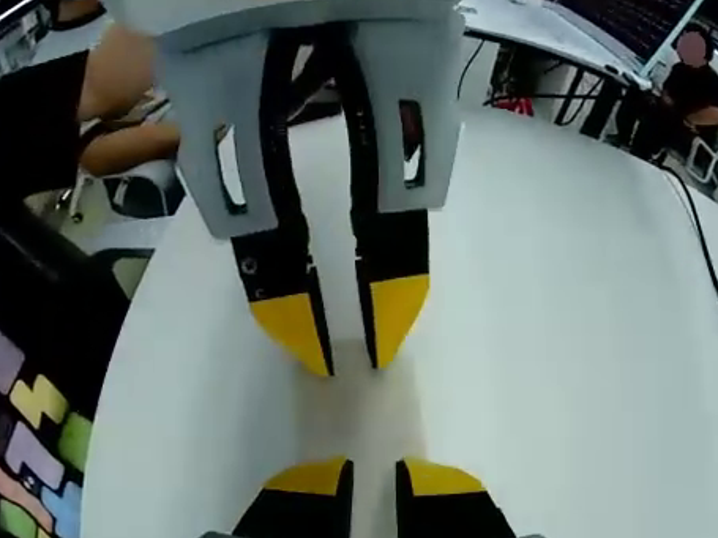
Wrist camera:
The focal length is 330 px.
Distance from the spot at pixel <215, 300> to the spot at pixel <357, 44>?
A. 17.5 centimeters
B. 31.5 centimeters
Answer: A
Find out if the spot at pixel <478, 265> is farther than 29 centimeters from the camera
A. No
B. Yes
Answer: A
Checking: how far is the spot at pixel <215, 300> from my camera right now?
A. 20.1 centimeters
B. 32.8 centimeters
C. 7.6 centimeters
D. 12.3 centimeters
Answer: A
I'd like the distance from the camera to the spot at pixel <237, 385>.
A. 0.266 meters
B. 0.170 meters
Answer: B
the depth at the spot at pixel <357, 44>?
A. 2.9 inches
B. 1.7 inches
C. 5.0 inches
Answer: A
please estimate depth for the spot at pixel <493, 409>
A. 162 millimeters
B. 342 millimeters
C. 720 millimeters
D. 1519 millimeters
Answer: A
